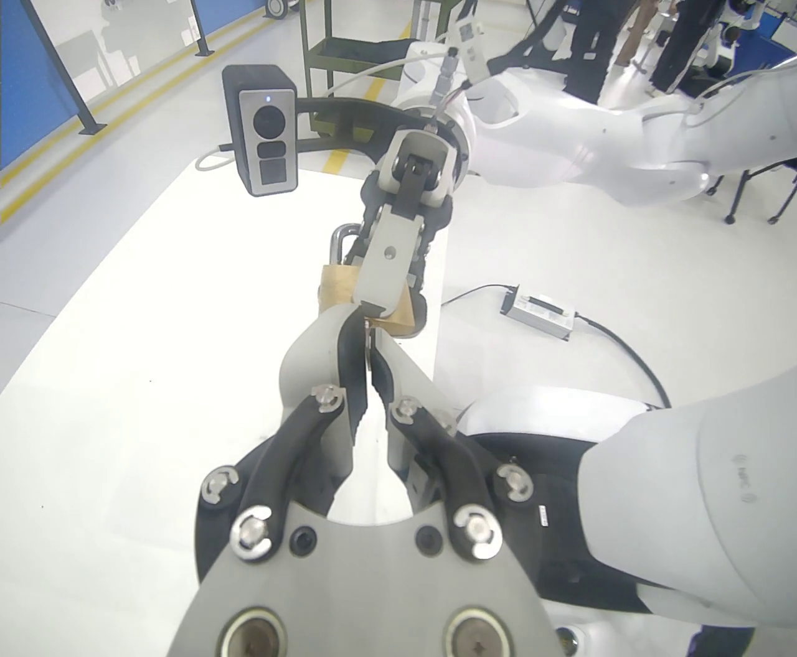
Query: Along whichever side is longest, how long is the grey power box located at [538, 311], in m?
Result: I make the grey power box located at [538, 311] about 0.281 metres.
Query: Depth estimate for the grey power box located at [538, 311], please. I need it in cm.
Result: I'd say 117.2 centimetres.
